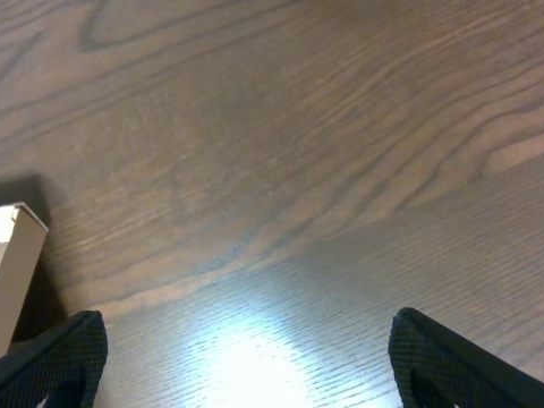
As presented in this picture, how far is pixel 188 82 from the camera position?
331 millimetres

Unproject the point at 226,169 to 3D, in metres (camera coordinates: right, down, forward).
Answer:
(-0.042, -0.031, 0.334)

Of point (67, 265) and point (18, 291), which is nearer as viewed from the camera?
point (18, 291)

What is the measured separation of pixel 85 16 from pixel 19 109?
111mm

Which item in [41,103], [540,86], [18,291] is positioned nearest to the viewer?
[18,291]

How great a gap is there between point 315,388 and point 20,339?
29.7cm

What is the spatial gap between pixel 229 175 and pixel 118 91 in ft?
0.433

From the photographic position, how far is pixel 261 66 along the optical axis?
0.327 m

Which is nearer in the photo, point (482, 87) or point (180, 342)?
point (482, 87)

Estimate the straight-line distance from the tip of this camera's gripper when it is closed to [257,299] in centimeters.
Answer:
25.0

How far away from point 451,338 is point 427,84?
29.3 centimetres

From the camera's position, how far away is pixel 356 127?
326 millimetres

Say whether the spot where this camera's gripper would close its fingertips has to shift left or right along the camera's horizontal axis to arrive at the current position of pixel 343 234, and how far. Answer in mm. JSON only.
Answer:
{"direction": "right", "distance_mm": 70}

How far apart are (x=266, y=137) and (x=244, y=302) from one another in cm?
15.2

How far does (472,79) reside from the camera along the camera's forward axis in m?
0.319

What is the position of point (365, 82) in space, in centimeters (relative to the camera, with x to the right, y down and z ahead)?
(8.0, -10.5, 32.3)

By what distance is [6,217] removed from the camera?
1.010 ft

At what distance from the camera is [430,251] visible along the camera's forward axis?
32.9 cm

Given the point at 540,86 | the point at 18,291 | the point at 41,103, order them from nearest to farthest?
the point at 18,291
the point at 540,86
the point at 41,103

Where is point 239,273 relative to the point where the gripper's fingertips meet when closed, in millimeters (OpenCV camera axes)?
(-23, 30, 244)

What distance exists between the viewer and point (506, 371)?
0.210 ft

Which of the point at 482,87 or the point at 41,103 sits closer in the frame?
the point at 482,87

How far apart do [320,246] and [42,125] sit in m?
0.289

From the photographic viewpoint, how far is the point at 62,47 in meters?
0.335

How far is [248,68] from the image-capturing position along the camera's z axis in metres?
0.328

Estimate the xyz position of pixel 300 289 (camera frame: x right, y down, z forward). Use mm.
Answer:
(26, 78, 336)

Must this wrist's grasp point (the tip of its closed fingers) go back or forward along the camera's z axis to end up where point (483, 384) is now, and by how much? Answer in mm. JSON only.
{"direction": "back", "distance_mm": 33}
